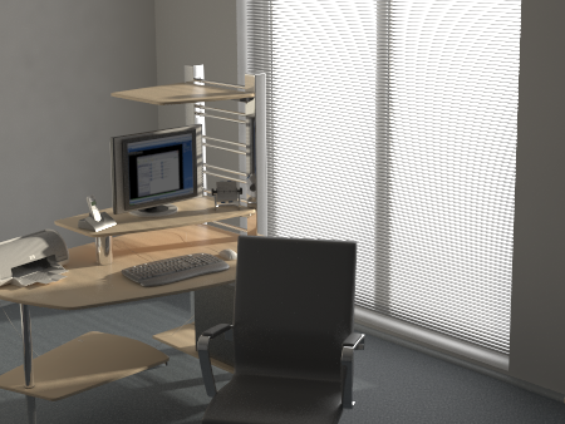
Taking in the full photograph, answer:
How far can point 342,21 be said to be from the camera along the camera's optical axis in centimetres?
631

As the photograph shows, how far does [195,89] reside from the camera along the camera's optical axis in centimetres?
553

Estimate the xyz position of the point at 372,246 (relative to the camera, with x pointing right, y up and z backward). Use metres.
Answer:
(0.50, -0.19, -6.32)

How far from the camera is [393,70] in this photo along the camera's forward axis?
20.1 ft

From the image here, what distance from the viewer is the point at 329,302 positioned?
4.46 m

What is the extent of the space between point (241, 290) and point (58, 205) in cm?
277

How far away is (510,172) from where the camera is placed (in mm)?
5697

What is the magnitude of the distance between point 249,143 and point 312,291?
1257mm

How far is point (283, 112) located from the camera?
21.7 feet

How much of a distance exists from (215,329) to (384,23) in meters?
2.32

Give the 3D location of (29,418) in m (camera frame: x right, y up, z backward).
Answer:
(-1.13, -0.92, -5.01)

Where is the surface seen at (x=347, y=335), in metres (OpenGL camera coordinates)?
(0.25, -0.48, -4.44)

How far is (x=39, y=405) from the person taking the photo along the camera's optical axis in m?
5.46

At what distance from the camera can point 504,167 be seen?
18.8ft

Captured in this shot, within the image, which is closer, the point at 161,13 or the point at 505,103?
the point at 505,103

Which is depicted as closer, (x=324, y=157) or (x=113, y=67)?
(x=324, y=157)

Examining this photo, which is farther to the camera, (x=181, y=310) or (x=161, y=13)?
(x=161, y=13)

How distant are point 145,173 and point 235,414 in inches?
63.4

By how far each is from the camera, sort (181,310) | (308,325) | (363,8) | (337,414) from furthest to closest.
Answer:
(181,310)
(363,8)
(308,325)
(337,414)

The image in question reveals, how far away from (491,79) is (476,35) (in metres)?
0.23

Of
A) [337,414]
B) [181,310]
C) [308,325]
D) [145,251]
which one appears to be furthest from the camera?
[181,310]

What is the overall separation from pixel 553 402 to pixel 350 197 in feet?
5.57

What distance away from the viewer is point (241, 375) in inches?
180
